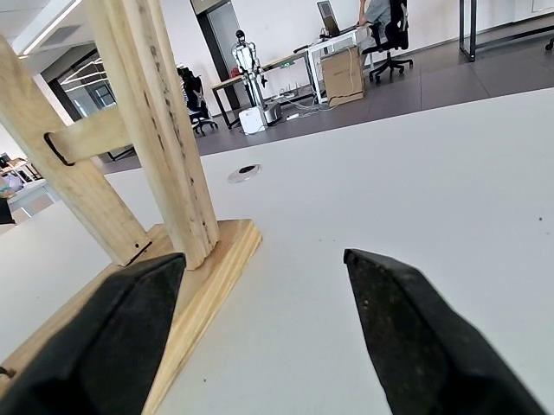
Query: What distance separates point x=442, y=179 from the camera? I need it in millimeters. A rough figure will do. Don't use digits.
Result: two hundred thirty-nine millimetres
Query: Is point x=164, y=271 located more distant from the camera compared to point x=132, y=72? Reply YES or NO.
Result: NO
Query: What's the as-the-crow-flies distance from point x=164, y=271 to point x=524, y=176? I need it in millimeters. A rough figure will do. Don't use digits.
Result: two hundred seventy-three millimetres
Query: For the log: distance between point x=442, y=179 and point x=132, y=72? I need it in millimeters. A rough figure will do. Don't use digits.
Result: two hundred fifty-three millimetres
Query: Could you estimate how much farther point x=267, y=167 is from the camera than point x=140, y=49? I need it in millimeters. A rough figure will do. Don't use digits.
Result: two hundred seventy-five millimetres
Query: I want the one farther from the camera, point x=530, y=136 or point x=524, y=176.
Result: point x=530, y=136
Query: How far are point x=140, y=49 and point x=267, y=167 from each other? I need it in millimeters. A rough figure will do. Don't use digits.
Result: two hundred eighty-two millimetres
